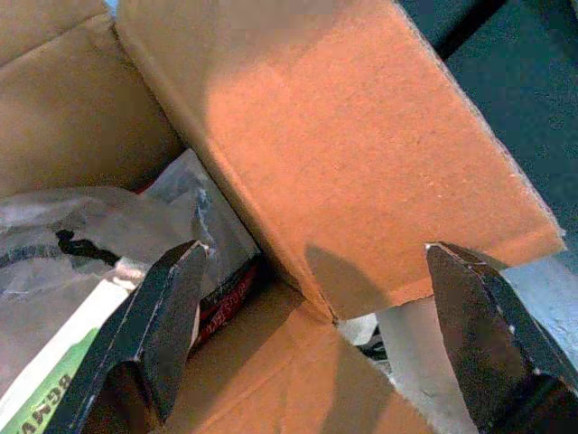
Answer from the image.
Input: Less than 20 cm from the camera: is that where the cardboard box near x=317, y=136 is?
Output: Yep.
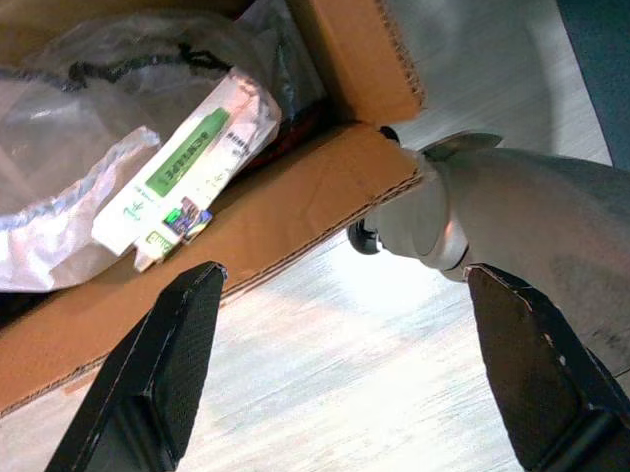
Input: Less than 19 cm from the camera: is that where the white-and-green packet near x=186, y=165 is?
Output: Nope.
